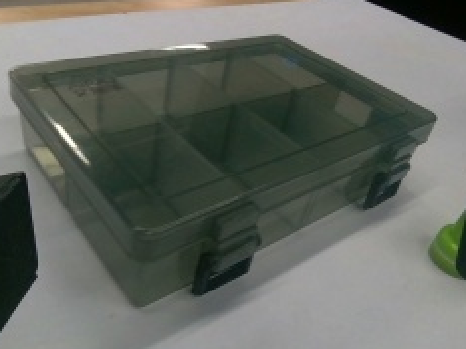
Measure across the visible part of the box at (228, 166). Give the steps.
Physical size ≈ 19.9 cm
Edges: (56, 188), (424, 142)
Size in pixels = √((424 - 56)² + (188 - 142)²) = 371 px
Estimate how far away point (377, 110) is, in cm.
26.9
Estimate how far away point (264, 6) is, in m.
0.546
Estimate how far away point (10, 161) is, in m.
0.233
